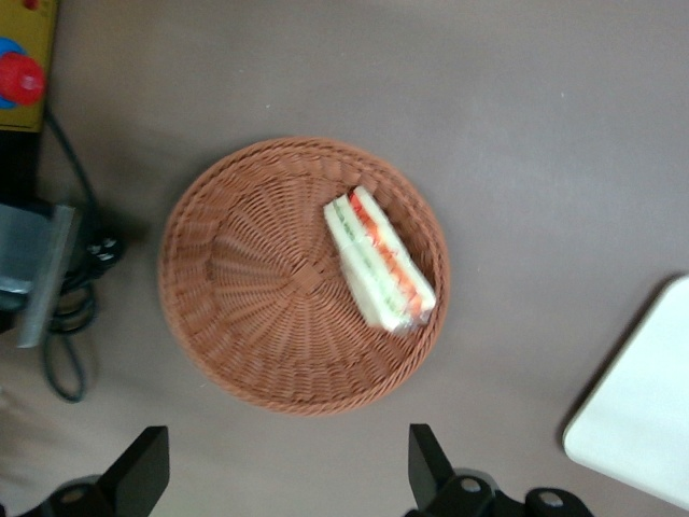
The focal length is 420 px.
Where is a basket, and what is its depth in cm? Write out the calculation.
Location: (259, 307)
Edge pixels: (159, 276), (448, 276)
Size in pixels = 448 - 159 = 289 px
True size ≈ 28.7 cm
Depth = focal length × true size / size in pixels = 420 × 28.7 / 289 = 41.7 cm
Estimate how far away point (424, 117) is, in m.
0.422
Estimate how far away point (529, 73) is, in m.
0.411
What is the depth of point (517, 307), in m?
0.475
